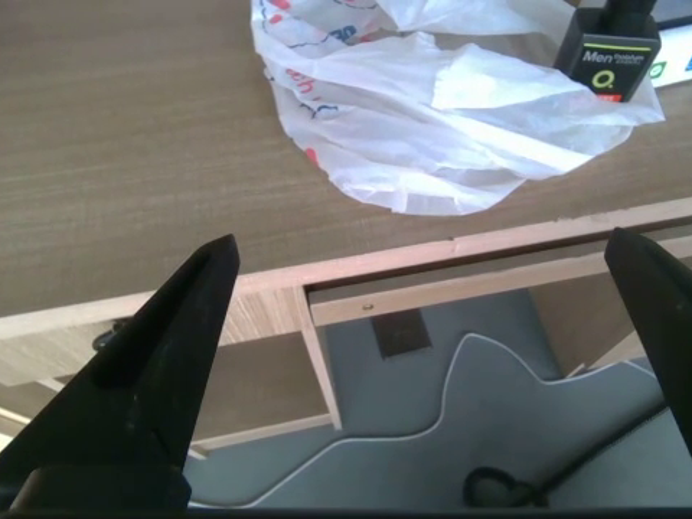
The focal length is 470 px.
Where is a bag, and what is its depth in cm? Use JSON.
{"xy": [405, 117], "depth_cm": 34.4}
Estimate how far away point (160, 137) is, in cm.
39.9
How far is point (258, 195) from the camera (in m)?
0.372
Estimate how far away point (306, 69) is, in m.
0.370
